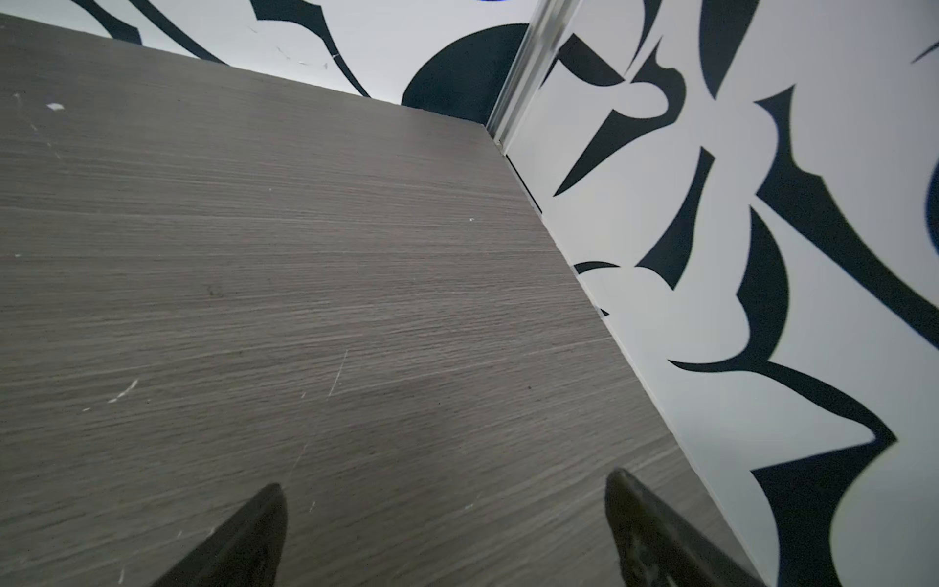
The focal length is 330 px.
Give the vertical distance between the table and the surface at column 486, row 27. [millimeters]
Its height is 96 mm.
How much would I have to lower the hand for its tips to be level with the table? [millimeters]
I'd estimate 81 mm.
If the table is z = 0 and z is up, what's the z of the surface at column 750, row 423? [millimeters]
It's 18 mm up.
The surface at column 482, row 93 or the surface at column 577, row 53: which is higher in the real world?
The surface at column 577, row 53 is higher.
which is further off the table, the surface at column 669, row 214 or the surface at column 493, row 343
The surface at column 669, row 214 is higher.
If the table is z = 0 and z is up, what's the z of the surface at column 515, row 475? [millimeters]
It's 0 mm up.
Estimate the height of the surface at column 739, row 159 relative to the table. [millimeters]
It's 137 mm up.
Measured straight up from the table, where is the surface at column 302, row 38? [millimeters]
Its height is 29 mm.
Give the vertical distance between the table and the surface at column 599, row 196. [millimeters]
Its height is 37 mm.
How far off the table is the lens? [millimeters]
The camera is at 178 mm.
